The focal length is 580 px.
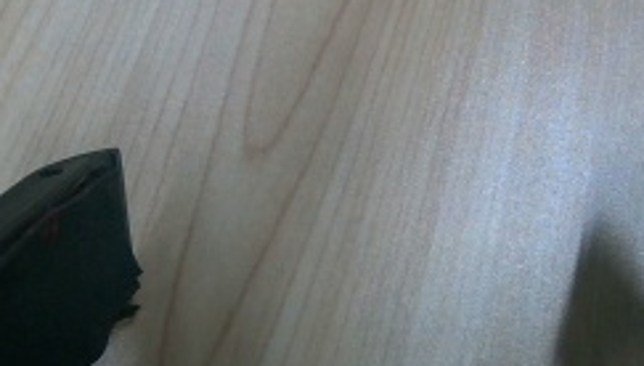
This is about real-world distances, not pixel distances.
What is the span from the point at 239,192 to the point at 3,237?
1.85 inches

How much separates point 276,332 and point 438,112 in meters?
0.051

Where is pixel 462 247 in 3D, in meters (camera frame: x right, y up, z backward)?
(0.025, -0.012, -0.103)

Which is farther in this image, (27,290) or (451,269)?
(451,269)

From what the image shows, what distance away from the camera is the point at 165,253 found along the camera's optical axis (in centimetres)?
10.3

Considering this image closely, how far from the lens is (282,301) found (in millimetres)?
101

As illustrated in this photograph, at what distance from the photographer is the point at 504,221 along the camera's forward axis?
0.344ft

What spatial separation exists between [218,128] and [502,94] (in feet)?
0.183

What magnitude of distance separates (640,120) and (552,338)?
0.047m

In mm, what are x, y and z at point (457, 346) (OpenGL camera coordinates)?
(23, -28, -98)

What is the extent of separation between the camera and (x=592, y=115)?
0.111 metres

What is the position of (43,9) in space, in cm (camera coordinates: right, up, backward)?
(-5.7, 3.6, -11.8)

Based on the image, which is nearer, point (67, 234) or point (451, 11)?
point (67, 234)

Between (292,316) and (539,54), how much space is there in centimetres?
7.1

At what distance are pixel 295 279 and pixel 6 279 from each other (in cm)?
4.9

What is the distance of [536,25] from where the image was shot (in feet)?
0.383

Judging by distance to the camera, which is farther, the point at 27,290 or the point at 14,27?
the point at 14,27

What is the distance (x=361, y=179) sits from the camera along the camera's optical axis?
0.107 metres

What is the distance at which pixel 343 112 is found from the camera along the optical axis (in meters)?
0.111

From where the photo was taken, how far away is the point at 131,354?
9.8 cm

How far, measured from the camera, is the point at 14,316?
6.4cm
